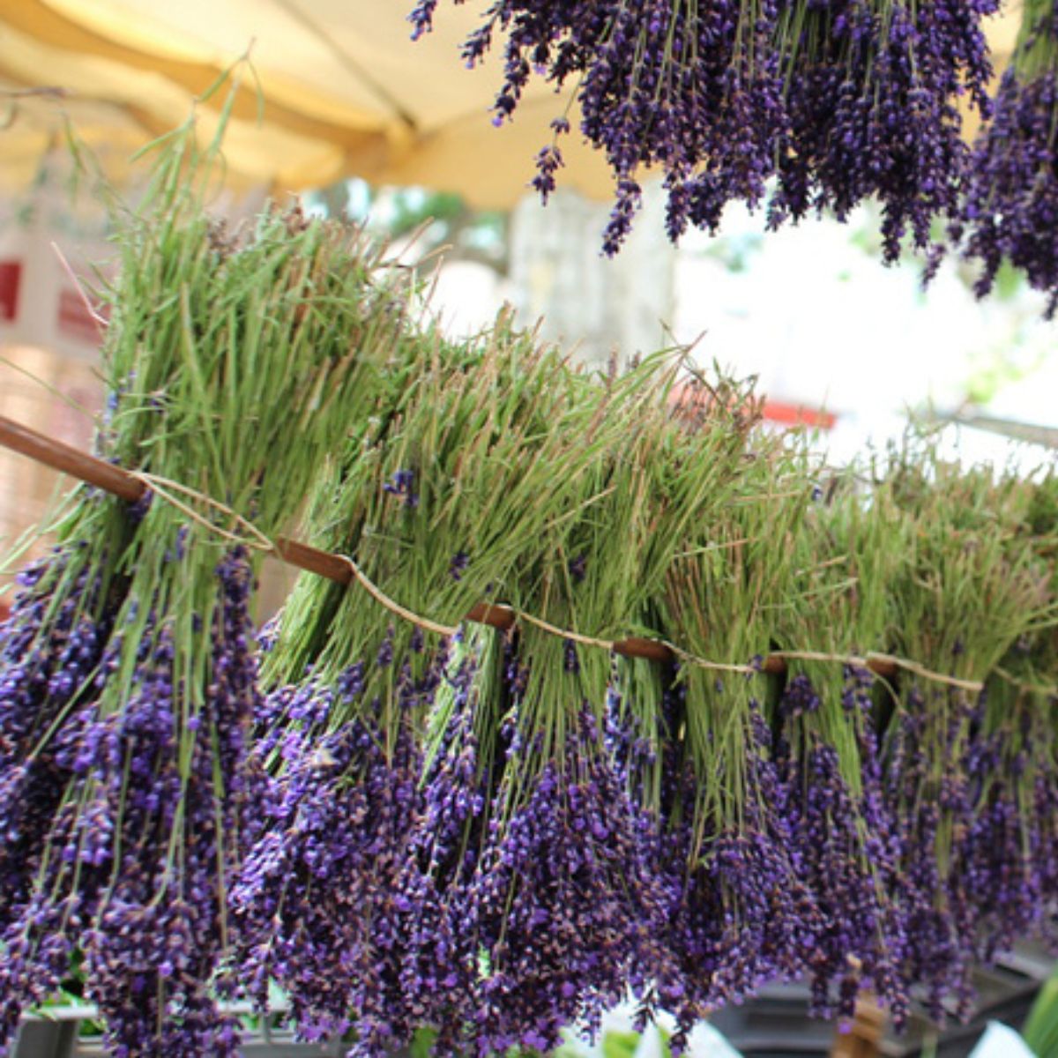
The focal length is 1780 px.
<question>The hanging lavender bundle at (572, 750) — real length?
1: 34.8 in 2: 14.4 in 3: 9.2 in 4: 22.4 in</question>
<answer>2</answer>
<question>Tell me how long the dried lavender bunch at (733, 751) is, end to end.
1: 18.8 in 2: 12.8 in 3: 27.7 in 4: 40.6 in</question>
<answer>2</answer>
